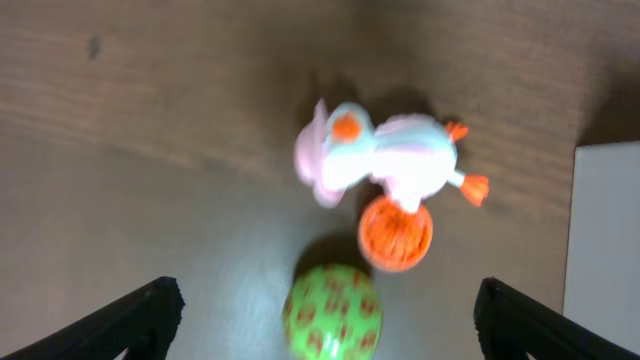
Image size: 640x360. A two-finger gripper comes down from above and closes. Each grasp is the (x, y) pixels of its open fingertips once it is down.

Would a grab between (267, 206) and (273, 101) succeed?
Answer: No

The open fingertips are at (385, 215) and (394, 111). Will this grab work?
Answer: Yes

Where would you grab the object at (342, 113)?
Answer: [[369, 208], [397, 103]]

